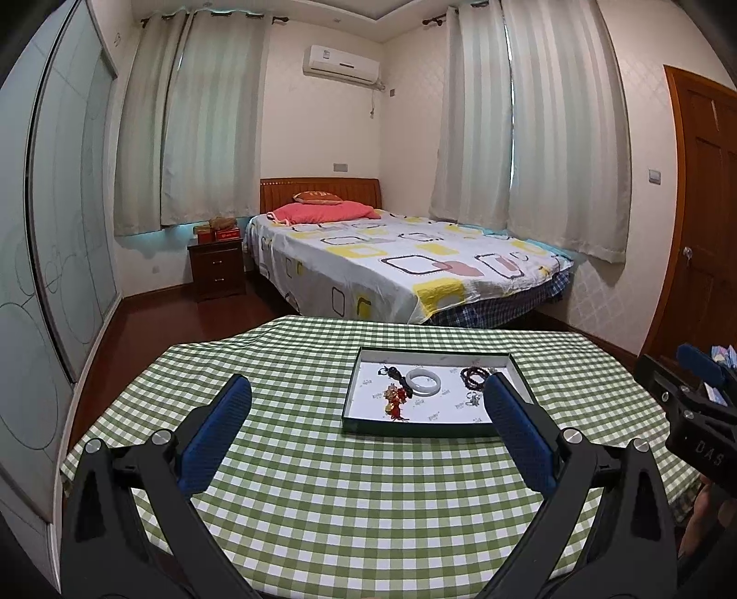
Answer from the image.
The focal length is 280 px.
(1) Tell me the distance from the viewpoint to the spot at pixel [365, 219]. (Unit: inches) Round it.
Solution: 96 in.
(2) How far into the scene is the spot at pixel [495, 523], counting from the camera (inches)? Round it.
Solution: 10 in.
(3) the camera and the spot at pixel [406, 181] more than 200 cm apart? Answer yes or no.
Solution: Yes.
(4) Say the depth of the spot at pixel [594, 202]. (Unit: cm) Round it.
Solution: 126 cm.
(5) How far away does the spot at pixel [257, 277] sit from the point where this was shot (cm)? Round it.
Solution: 248 cm.
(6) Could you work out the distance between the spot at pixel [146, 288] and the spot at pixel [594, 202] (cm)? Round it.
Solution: 351 cm.
